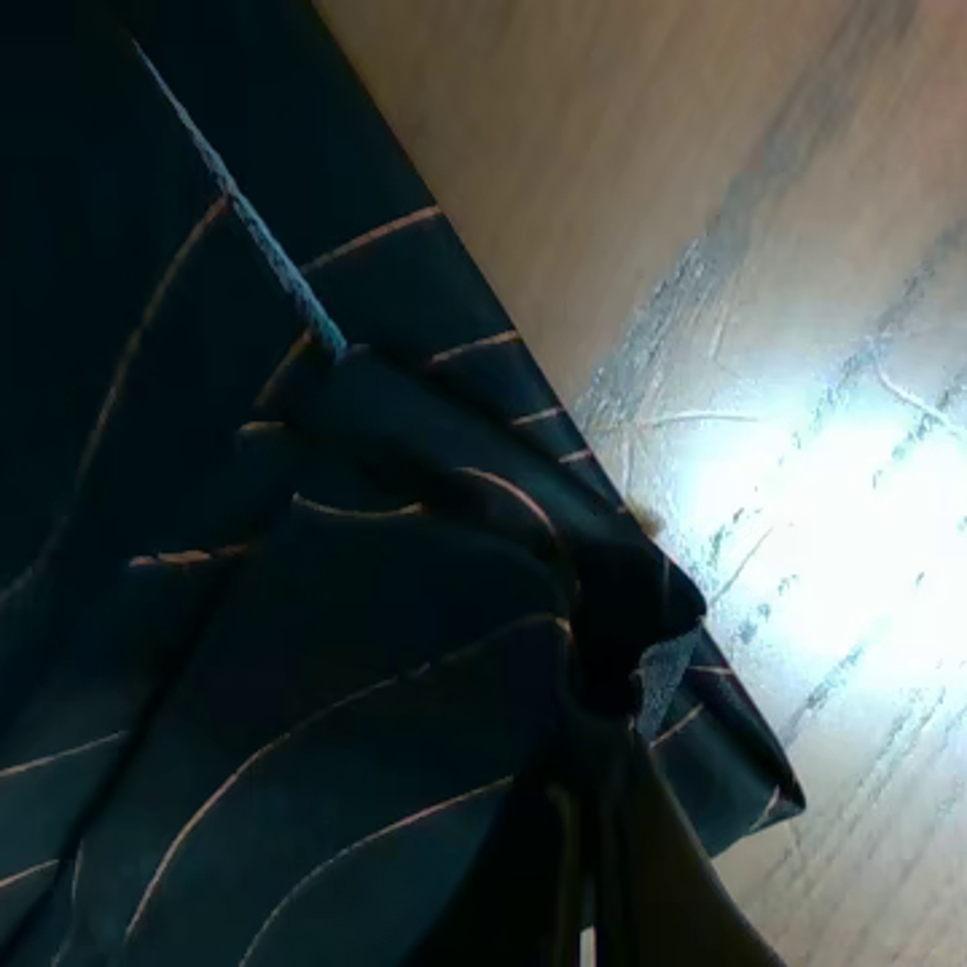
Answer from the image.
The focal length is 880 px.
Is the arm lined up on the patterned cloth at x=205, y=581, give or take 3 cm?
no
Along the approach direction, how far is the patterned cloth at x=205, y=581 past the fingertips in centimetres? Digits only.
1.8
